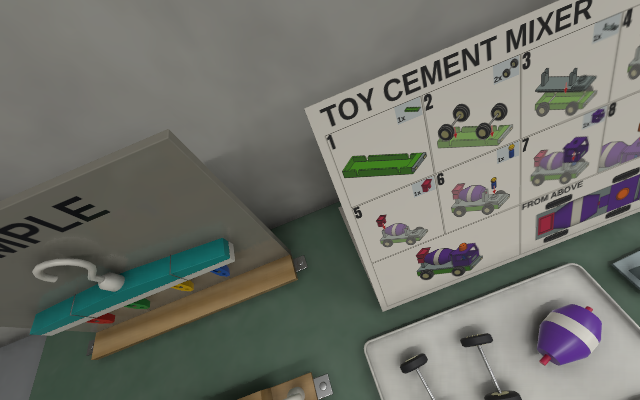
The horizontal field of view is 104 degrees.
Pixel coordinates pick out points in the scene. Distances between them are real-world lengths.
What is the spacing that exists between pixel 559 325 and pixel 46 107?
0.56m

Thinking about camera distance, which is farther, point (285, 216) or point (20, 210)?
point (285, 216)

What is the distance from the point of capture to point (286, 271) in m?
0.42

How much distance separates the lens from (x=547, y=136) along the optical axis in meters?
0.28

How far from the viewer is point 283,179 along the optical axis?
0.39 metres

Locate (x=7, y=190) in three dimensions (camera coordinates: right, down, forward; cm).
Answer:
(-34.0, -1.0, 27.1)

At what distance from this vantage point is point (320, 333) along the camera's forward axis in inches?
14.70

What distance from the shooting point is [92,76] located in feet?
0.70

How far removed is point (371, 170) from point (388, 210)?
0.183 ft

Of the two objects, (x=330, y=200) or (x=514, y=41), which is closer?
(x=514, y=41)

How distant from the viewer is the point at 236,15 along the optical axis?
8.32 inches

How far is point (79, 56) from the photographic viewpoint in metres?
0.20

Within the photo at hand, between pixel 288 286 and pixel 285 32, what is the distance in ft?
1.17

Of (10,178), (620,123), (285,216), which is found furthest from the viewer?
(285,216)

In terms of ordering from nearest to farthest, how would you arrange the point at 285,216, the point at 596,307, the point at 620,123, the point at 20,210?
the point at 20,210
the point at 620,123
the point at 596,307
the point at 285,216

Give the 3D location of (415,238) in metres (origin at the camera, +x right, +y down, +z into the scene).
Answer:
(0.120, 0.048, 0.314)

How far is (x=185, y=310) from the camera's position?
1.412ft

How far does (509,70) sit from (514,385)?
0.35 meters

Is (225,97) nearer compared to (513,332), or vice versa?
(225,97)

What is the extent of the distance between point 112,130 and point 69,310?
250 millimetres

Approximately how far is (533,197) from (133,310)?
0.63 metres

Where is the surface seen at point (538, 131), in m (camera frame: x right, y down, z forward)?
(0.240, -0.075, 0.274)

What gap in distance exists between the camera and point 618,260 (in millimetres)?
333
